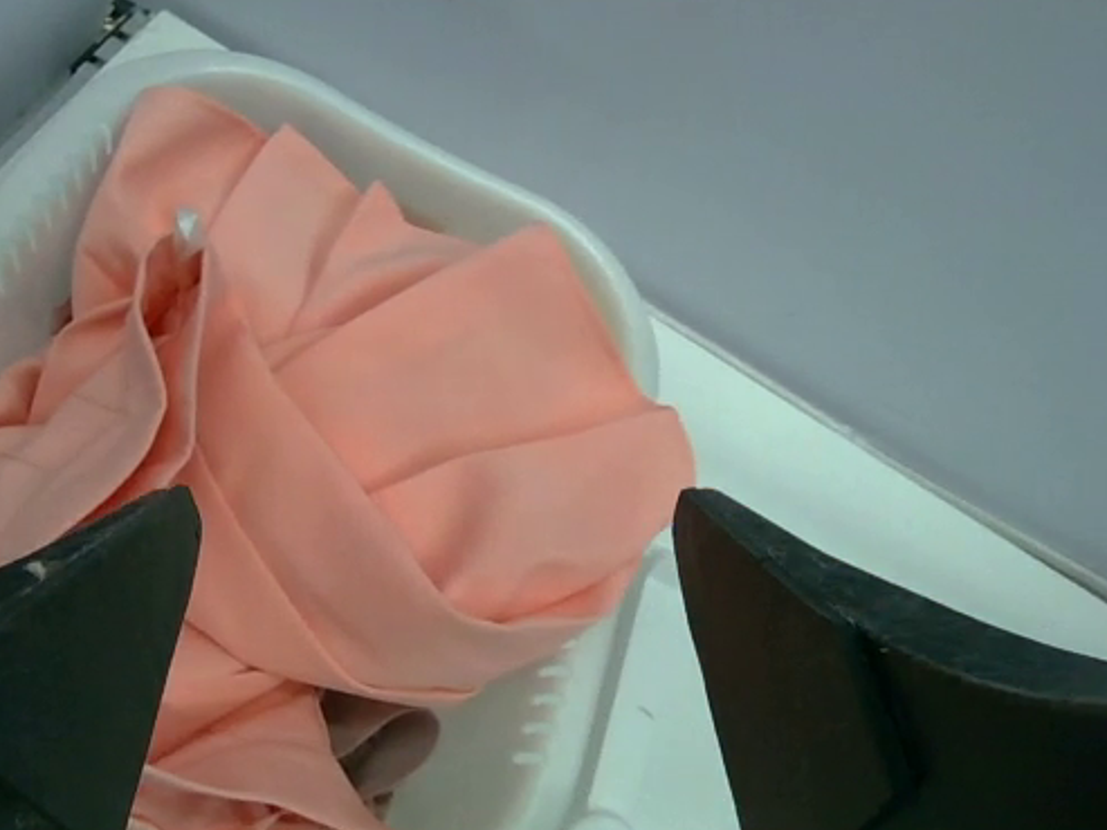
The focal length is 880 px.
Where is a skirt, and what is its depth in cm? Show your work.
Location: (376, 443)
Edges: (44, 355), (540, 661)
Span in pixels = sqrt((540 - 44)**2 + (661 - 355)**2) = 583 px
True span ~ 24.2 cm
Distance = focal length * true span / span in pixels = 880 * 24.2 / 583 = 36.5 cm
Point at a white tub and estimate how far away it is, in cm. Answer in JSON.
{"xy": [575, 252], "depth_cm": 44.0}
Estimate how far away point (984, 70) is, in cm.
43.4
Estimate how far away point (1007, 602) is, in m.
0.67
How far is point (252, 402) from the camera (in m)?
0.35
